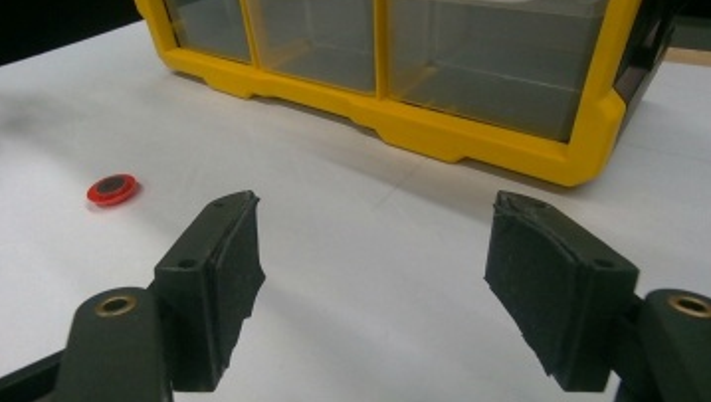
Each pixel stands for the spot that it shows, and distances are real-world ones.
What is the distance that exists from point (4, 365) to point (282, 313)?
4.64 inches

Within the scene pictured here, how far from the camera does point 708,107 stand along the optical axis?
30.1 cm

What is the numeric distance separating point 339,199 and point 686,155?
0.206 meters

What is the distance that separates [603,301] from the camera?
0.244ft

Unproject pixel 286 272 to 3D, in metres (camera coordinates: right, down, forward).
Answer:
(-0.034, 0.035, 0.208)

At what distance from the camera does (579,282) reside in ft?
0.247

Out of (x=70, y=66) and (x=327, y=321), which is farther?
(x=70, y=66)

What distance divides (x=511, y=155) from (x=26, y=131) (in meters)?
0.374

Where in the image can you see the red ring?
(111, 189)

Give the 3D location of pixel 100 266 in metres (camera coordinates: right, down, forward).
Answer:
(-0.133, 0.034, 0.218)

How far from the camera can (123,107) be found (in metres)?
0.371

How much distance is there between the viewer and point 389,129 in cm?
28.2

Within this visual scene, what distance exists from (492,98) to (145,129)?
0.259 m

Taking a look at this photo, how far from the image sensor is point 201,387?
0.075 metres

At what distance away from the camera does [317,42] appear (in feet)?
0.970

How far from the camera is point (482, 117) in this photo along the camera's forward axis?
0.252 meters

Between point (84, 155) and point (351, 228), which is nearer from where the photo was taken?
point (351, 228)

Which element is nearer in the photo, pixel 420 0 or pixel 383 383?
pixel 383 383
